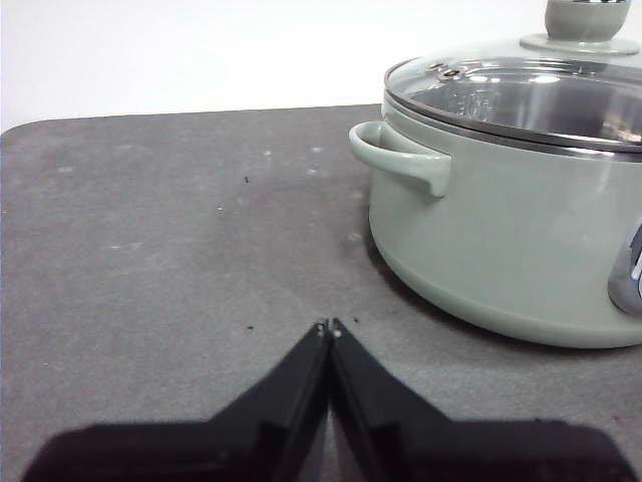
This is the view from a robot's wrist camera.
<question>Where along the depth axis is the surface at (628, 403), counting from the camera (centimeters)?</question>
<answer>25.6cm</answer>
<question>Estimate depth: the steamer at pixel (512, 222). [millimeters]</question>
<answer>240mm</answer>
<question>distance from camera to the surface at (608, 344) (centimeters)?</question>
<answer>26.6cm</answer>
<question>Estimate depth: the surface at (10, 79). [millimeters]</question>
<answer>689mm</answer>
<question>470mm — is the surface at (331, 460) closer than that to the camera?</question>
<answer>yes</answer>
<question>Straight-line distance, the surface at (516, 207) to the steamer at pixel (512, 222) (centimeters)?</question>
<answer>0.9cm</answer>
